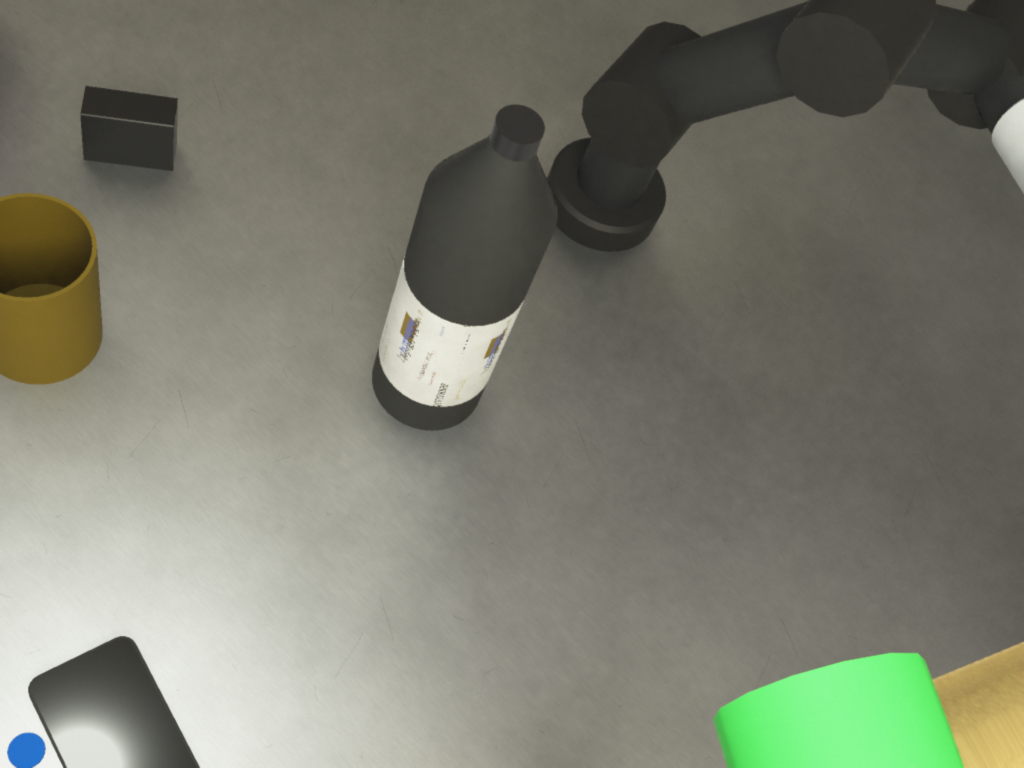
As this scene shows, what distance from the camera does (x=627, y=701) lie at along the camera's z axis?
936mm

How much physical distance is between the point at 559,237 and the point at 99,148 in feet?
1.267

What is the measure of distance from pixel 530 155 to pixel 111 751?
460mm

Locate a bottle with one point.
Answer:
[465,274]

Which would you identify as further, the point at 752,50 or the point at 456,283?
the point at 752,50

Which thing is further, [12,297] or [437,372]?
[437,372]

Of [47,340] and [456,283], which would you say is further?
[47,340]

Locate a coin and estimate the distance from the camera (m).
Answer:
[26, 750], 0.825 m

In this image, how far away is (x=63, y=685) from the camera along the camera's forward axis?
84.3cm

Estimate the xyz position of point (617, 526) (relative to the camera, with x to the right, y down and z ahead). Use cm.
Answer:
(8.1, 11.0, 100.4)

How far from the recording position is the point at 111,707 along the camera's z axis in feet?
2.767

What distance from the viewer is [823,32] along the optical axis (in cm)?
85.4

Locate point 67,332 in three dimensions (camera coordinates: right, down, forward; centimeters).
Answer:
(-30.9, -3.6, 90.5)

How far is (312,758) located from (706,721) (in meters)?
0.284

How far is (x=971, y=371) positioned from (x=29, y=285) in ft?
2.620

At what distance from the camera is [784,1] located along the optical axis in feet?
4.426

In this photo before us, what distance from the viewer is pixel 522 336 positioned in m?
1.069

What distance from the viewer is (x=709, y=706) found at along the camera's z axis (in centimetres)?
94.9

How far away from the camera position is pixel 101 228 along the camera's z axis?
1026 millimetres
